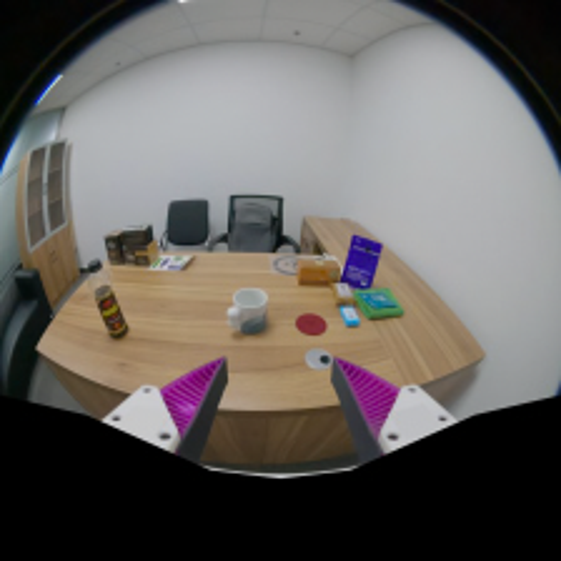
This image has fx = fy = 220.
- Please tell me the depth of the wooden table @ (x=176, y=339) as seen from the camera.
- 51.6 cm
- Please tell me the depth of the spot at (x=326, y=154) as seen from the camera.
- 177.3 cm
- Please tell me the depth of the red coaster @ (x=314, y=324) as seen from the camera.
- 62.4 cm
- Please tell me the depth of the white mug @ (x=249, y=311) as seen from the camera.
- 52.7 cm
